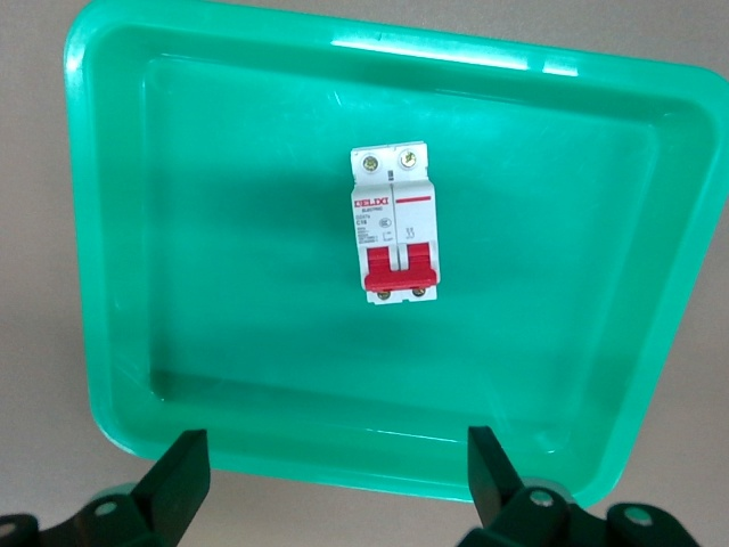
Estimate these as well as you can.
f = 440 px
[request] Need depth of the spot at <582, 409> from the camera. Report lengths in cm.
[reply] ~28.2 cm
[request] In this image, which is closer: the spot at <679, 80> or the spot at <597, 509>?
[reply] the spot at <679, 80>
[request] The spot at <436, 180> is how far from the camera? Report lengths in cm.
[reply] ~24.7 cm
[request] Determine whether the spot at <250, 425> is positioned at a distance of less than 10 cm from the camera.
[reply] no
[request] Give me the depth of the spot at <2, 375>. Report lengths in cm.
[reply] ~30.0 cm
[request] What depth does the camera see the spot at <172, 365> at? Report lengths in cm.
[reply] ~29.1 cm
